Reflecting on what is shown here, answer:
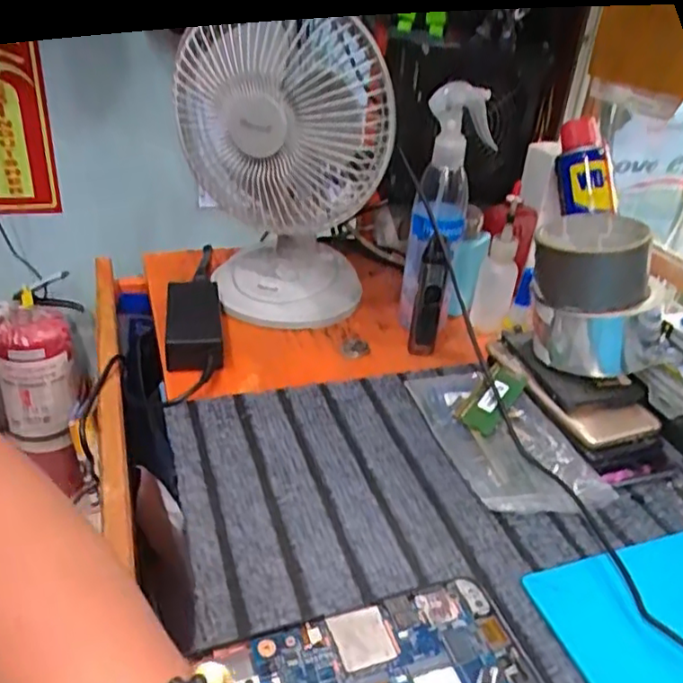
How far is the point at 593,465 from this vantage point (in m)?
0.46

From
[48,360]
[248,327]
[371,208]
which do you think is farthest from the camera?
[48,360]

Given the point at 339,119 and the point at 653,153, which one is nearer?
the point at 339,119

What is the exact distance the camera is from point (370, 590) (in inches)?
14.52

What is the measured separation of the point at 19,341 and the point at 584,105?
119.2cm

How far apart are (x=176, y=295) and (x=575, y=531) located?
40.8 centimetres

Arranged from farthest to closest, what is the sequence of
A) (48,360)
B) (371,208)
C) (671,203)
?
1. (48,360)
2. (671,203)
3. (371,208)

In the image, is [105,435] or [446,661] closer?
[446,661]

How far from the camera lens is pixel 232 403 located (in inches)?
19.95

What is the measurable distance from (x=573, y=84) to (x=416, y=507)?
513 mm

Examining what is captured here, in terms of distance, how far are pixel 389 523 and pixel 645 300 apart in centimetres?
25.5

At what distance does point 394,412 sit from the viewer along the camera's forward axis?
0.52 meters

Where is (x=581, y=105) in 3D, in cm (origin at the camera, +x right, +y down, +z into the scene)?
(26.6, -26.1, 71.3)

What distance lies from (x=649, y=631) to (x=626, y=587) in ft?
0.09

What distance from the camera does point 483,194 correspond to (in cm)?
74.0

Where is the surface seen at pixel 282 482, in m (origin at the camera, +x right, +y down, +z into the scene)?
(-0.040, 0.096, 0.440)

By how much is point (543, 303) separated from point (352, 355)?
181 millimetres

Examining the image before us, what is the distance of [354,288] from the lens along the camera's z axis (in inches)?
25.66

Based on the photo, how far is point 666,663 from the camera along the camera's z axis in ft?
1.14

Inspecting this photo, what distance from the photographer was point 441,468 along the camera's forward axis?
465mm

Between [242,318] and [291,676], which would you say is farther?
[242,318]

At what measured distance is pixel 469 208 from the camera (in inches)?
24.71

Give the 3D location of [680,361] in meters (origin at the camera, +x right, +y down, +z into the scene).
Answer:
(0.262, 0.016, 0.498)
